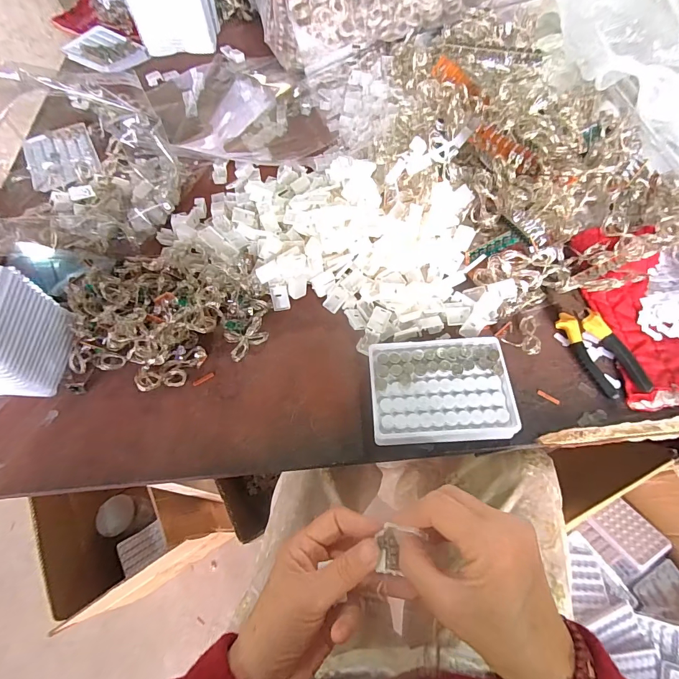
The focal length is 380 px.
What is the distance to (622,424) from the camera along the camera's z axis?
352 millimetres

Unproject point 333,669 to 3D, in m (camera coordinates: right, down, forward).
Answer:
(-0.006, 0.326, 0.379)

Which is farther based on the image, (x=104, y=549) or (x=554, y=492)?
(x=104, y=549)

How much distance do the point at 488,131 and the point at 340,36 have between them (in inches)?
11.89

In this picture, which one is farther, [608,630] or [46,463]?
[608,630]

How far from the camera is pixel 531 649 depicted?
8.32 inches

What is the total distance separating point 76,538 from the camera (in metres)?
0.860

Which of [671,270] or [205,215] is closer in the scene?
[671,270]

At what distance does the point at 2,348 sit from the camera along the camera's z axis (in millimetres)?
352

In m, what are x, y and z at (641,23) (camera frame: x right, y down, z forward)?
(0.314, -0.329, 0.375)

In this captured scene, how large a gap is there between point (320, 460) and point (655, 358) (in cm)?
35.4

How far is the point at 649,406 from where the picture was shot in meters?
0.355

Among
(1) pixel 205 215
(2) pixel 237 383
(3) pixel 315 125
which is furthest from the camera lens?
(3) pixel 315 125

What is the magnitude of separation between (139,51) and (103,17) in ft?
0.567

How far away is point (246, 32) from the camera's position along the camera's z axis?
2.423ft

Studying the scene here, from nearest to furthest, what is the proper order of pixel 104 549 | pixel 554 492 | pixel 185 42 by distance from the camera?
pixel 554 492, pixel 185 42, pixel 104 549

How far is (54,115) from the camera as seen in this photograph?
0.640 meters

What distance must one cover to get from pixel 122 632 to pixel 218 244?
0.968 m

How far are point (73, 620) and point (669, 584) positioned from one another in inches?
40.25

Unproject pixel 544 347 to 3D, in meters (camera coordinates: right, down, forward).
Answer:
(0.219, 0.008, 0.394)

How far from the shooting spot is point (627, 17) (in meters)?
0.381

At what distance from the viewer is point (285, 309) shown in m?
0.435

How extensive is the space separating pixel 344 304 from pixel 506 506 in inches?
12.05
